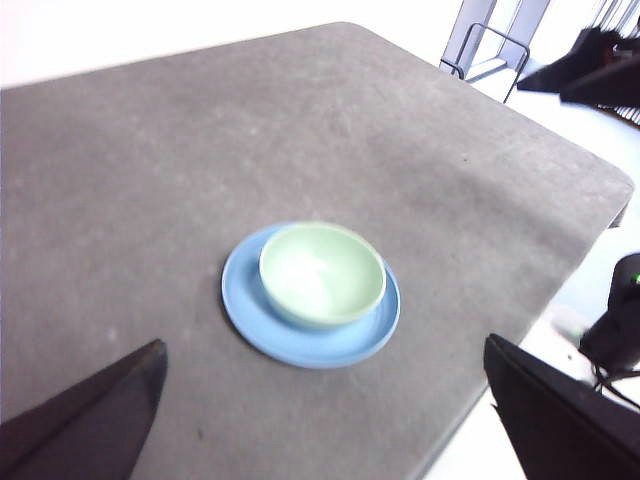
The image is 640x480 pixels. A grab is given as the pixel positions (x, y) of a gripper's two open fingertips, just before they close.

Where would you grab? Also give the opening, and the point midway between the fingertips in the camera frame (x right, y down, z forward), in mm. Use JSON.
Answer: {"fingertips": [[337, 292], [363, 336]], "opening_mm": 62, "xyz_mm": [25, 81, 498]}

